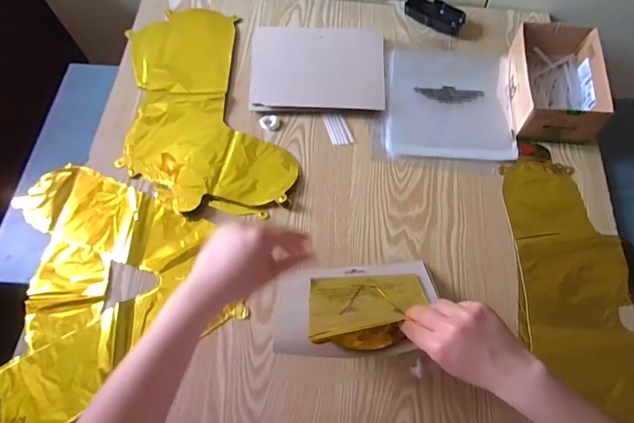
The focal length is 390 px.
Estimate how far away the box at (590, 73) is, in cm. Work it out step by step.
Endpoints: (561, 23), (561, 142)
Physical size ≈ 19.0 cm
Size in pixels = 142 - 23 = 119 px
Distance = focal length * physical size / size in pixels = 390 * 19.0 / 119 = 62.3 cm
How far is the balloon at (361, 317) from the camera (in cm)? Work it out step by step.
Endpoints: (308, 306), (428, 301)
Physical size ≈ 14.4 cm
Size in pixels = sqrt((428 - 308)^2 + (306 - 301)^2) = 120 px
Distance = focal length * physical size / size in pixels = 390 * 14.4 / 120 = 46.8 cm
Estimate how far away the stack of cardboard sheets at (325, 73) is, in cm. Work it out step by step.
Endpoints: (250, 68), (384, 68)
Physical size ≈ 22.5 cm
Size in pixels = 384 - 250 = 134 px
Distance = focal length * physical size / size in pixels = 390 * 22.5 / 134 = 65.5 cm
